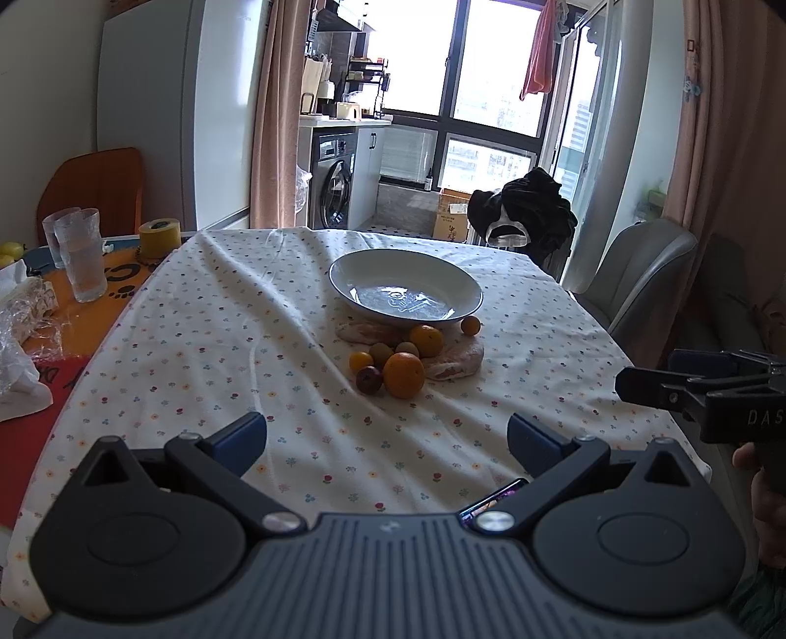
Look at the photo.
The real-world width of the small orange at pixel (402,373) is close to 39 mm.
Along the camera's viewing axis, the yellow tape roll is 522 mm out.
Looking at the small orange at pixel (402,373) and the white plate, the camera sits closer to the small orange.
